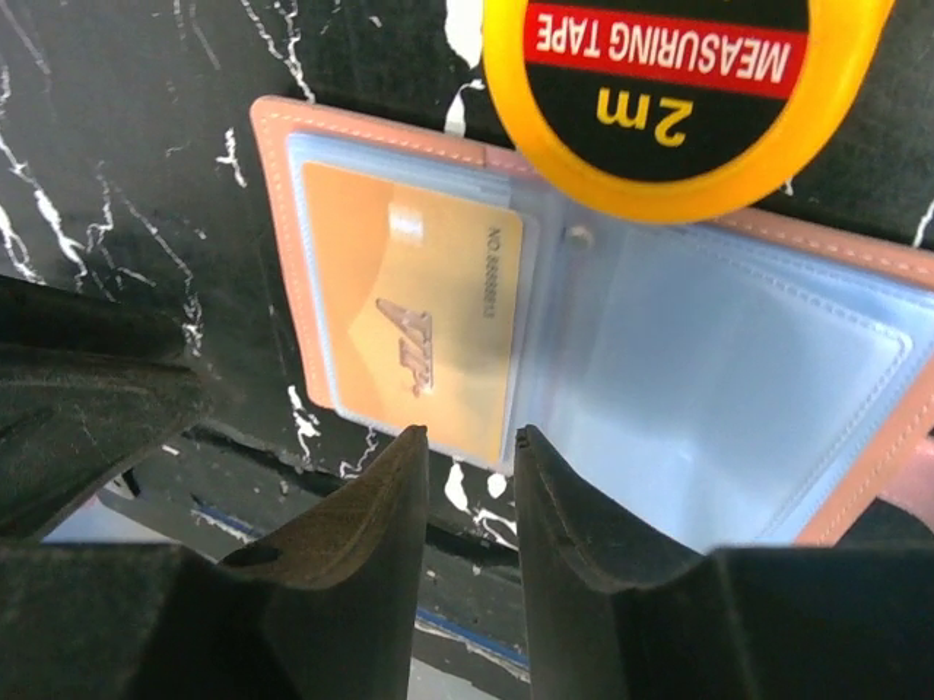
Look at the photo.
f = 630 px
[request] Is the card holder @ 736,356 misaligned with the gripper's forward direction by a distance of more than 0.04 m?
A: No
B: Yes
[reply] B
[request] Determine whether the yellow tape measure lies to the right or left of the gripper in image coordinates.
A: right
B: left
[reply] A
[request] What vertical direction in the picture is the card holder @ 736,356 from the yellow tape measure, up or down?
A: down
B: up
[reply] A
